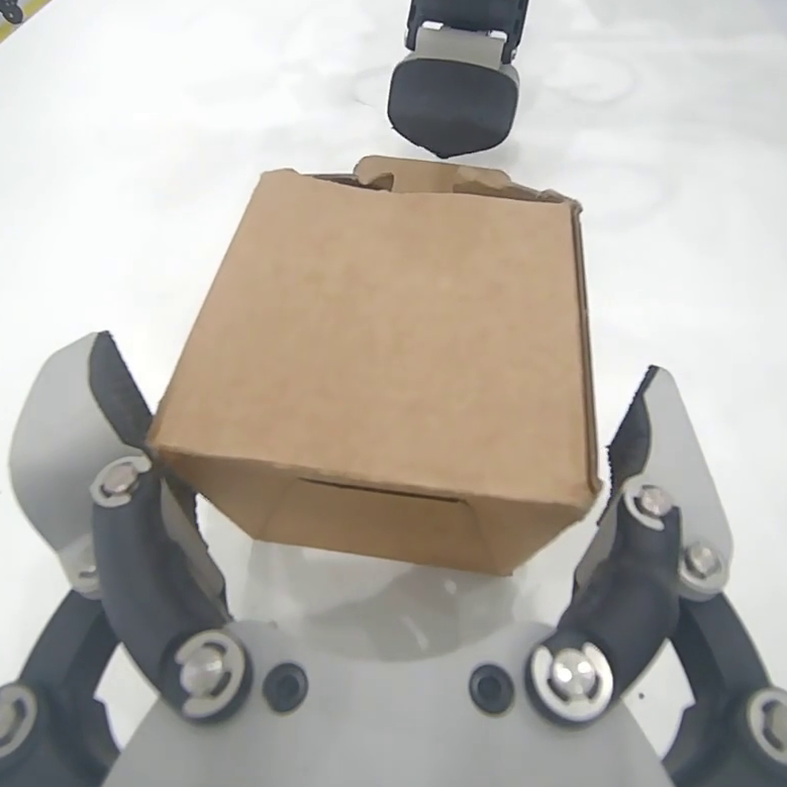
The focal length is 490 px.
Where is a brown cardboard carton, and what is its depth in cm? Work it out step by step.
Pixel: (381, 382)
Edges: (192, 330), (591, 385)
Apparent size = √((591 − 192)² + (385 − 330)²) = 403 px
True size ≈ 8.3 cm
Depth = focal length × true size / apparent size = 490 × 8.3 / 403 = 10.1 cm
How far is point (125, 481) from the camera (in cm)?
8.2
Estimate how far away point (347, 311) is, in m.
0.105
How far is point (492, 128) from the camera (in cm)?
21.8
